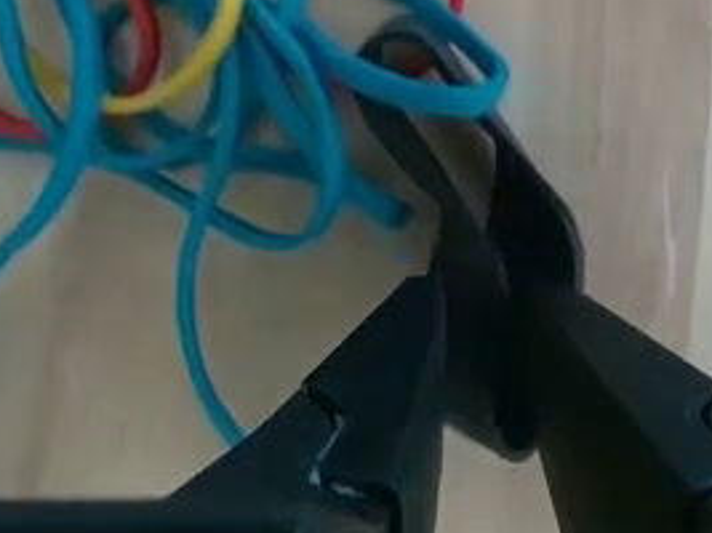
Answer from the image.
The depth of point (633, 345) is 9 cm.
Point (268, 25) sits 11 cm from the camera.
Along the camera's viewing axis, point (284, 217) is 12 cm out.
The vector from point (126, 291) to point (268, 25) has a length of 4 cm.
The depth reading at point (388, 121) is 12 cm.
